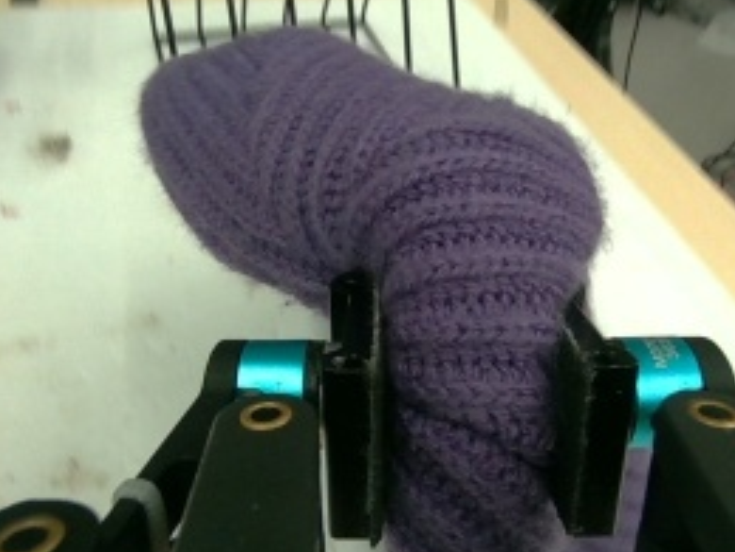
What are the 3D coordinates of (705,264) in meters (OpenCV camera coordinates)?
(0.206, -0.007, 0.366)

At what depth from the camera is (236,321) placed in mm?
288

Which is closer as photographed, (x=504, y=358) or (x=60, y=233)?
(x=504, y=358)

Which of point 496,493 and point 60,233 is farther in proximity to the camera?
point 60,233

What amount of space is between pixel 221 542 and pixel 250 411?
21 mm

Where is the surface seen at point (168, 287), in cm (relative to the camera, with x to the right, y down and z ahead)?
(-9.6, 0.6, 29.9)

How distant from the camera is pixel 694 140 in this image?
1.620m

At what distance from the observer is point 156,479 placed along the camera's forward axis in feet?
0.239

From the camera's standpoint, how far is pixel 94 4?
1.578 feet

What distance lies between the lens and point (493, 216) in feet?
0.300

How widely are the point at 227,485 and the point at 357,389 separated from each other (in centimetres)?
2.3

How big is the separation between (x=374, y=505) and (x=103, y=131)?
0.353 m

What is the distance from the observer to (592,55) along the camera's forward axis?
1337mm

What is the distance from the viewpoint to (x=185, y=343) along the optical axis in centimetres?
27.8

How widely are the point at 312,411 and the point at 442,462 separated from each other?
0.024m

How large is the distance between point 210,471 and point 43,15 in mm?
505

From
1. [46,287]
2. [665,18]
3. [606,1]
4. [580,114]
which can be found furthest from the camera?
[665,18]

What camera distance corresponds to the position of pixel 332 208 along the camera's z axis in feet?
0.363

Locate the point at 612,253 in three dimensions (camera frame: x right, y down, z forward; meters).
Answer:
(0.137, -0.013, 0.340)

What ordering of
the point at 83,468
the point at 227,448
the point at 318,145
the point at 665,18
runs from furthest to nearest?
the point at 665,18 → the point at 83,468 → the point at 318,145 → the point at 227,448

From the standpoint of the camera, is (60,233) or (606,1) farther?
(606,1)

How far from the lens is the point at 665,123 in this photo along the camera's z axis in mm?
1666

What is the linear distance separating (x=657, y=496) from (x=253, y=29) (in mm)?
481
